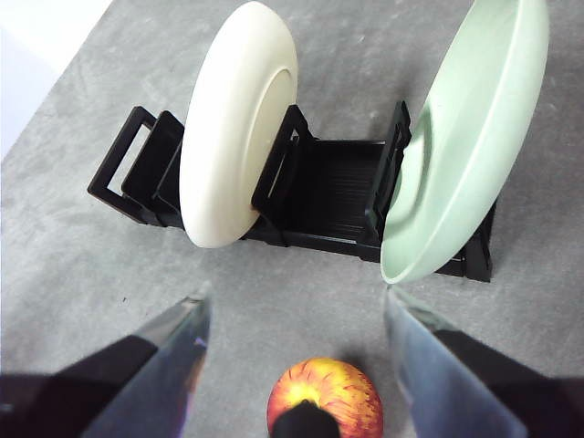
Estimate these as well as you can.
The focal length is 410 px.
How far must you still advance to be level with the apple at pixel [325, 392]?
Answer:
8.2 centimeters
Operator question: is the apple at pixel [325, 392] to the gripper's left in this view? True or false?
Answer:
false
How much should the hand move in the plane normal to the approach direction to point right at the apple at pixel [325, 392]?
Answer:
1.6 centimeters to the right, 12.0 centimeters down
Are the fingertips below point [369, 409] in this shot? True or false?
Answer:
false
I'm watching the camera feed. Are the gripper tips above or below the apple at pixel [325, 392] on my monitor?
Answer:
above
